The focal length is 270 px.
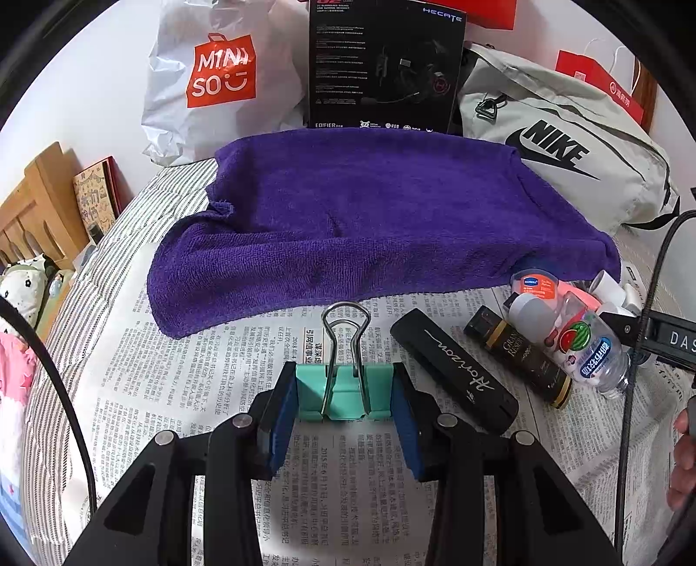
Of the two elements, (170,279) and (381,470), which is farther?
(170,279)

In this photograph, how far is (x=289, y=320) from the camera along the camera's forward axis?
14.3 centimetres

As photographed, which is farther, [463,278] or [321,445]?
[463,278]

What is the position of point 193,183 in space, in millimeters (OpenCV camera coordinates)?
(-175, -138, 252)

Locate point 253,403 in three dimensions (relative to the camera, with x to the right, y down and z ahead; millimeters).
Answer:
(-32, 36, 86)

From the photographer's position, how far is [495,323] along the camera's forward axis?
5.26 inches

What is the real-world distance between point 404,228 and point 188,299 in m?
0.152

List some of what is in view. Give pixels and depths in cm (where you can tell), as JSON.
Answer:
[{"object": "black case", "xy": [457, 370], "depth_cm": 11.6}, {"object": "purple towel", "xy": [374, 218], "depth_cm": 19.4}, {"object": "black box", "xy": [383, 65]}, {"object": "dark tube", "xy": [518, 355], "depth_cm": 12.1}, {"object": "teal binder clip", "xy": [344, 392], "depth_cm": 10.9}, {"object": "Nike bag", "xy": [566, 153]}]

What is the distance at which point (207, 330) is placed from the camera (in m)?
0.138

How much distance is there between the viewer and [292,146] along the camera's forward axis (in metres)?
0.248

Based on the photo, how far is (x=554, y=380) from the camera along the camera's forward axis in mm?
109

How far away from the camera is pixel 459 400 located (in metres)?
0.112

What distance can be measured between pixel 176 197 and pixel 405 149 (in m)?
0.265

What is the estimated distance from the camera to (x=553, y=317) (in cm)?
11.9

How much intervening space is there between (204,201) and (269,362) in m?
0.190

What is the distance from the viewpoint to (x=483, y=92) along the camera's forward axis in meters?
0.266

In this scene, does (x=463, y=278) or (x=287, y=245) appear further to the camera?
(x=463, y=278)

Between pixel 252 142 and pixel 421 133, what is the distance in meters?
0.193
